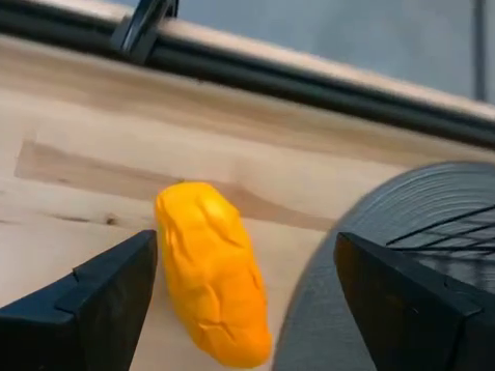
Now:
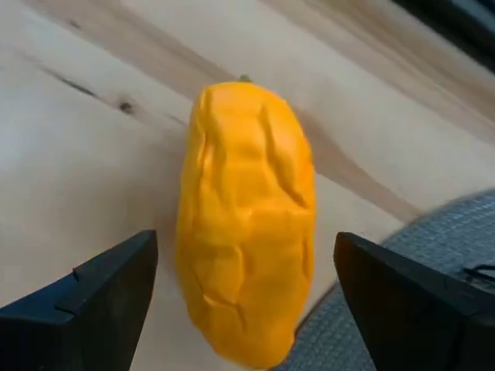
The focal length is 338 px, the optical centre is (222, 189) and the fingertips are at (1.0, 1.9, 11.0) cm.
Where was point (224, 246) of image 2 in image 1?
[199, 286]
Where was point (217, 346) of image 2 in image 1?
[220, 358]
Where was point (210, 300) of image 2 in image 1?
[203, 325]
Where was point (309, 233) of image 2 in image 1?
[251, 262]
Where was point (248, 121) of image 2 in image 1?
[189, 207]
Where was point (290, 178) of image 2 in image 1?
[226, 233]
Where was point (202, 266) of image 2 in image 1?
[191, 305]
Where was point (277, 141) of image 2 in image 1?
[211, 213]
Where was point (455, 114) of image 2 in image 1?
[330, 149]
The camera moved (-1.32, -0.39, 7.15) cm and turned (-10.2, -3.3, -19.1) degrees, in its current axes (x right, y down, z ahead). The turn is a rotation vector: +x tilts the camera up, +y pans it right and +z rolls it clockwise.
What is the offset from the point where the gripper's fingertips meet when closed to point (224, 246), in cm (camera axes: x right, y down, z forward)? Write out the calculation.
Match in image 1: (199, 286)
Lens distortion: small
Without the rotation = (199, 286) rotated by (10.2, 3.3, 19.1) degrees = (199, 215)
Shift in y = 215 − 246 = -31 px
Pixels from centre = 215 − 189 = 26 px
Depth = (focal length × move down − pixels from centre × move ahead) ÷ shift = (338 × (-0.39) − 26 × 7.15) ÷ (-31) = (-131.82 − 185.9) ÷ (-31) = -317.72 ÷ (-31) = 10.2 cm
Right of the camera = (x − centre x) × depth ÷ focal length = (224 − 222) × 10.2 ÷ 338 = 0.1 cm
Down from the camera = (y − centre y) × depth ÷ focal length = (246 − 189) × 10.2 ÷ 338 = 1.7 cm
Offset = (right, down, depth) − fingertips = (0.1, 1.7, 10.2) − (1.0, 1.9, 11.0) = (-0.9, -0.2, -0.8) cm
Between the fingers? yes
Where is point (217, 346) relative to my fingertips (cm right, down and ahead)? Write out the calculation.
Match in image 1: (220, 358)
Lens distortion: small
Without the rotation = (220, 358) rotated by (10.2, 3.3, 19.1) degrees = (197, 283)
Shift in y = 283 − 346 = -63 px
Pixels from centre = 283 − 189 = 94 px
Depth = (focal length × move down − pixels from centre × move ahead) ÷ shift = (338 × (-0.39) − 94 × 7.15) ÷ (-63) = (-131.82 − 672.1) ÷ (-63) = -803.92 ÷ (-63) = 12.8 cm
Right of the camera = (x − centre x) × depth ÷ focal length = (217 − 222) × 12.8 ÷ 338 = -0.2 cm
Down from the camera = (y − centre y) × depth ÷ focal length = (346 − 189) × 12.8 ÷ 338 = 5.9 cm
Offset = (right, down, depth) − fingertips = (-0.2, 5.9, 12.8) − (1.0, 1.9, 11.0) = (-1.2, 4.0, 1.8) cm
Between the fingers? no
